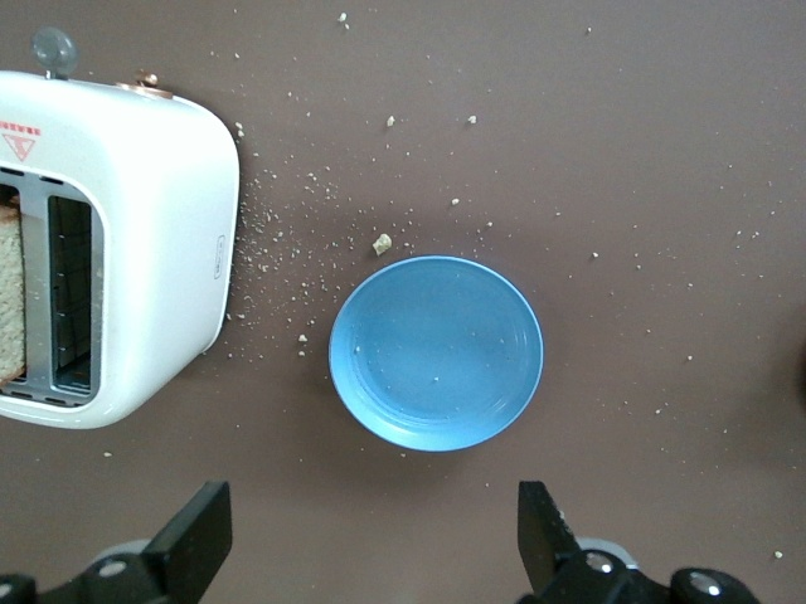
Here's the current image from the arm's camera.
Relative to the white toaster, is the camera's pointing error a rightward one?
Yes.
If you faced the camera, which of your ears, left or right, would be farther from the white toaster?
Left.
To measure how far the red warning triangle is from the gripper, holding the tape's zero end at the red warning triangle, which way would the tape run as seen from the camera, left or right?
Right.
